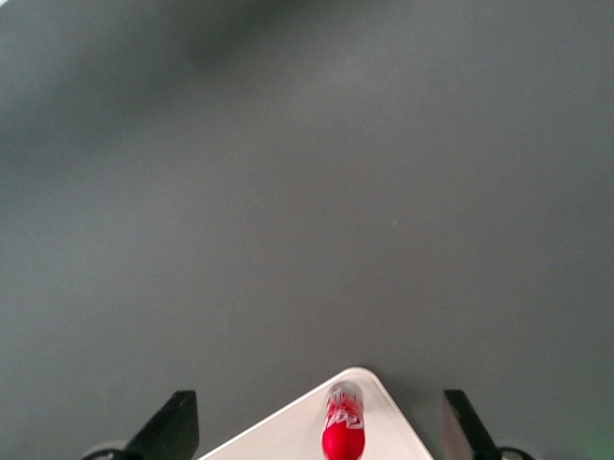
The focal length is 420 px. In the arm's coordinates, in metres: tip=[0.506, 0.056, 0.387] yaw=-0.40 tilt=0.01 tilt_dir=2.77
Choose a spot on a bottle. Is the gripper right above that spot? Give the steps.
Bottle: at (342, 436)
Where the gripper would land: (339, 257)
Error right in the picture ≈ 0.002 m
Error up in the picture ≈ -0.176 m
Picture right, in the arm's axes = (cos(yaw), sin(yaw)) = (cos(-0.40), sin(-0.40)) = (0.921, -0.389)
Picture up, in the arm's axes = (-sin(yaw), cos(yaw)) = (0.389, 0.921)
Move = error right × picture right + error up × picture up = 0.002 × (0.921, -0.389) + (-0.176) × (0.389, 0.921) = (-0.067, -0.163) m
Target = tip + move = (0.506, 0.056) + (-0.067, -0.163) = (0.439, -0.107) m
Distance to move = √((-0.067)² + (-0.163)²) = 0.176 m
Lined up (within 0.02 m)? 0.176 ≥ 0.02, so no
